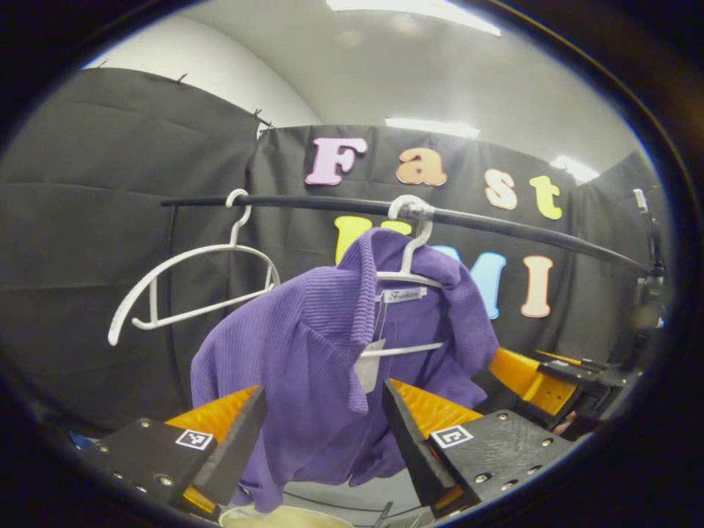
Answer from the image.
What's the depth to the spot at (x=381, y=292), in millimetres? 244
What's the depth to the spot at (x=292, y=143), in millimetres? 1118
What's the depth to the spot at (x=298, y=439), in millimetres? 202
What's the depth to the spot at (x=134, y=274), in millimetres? 594
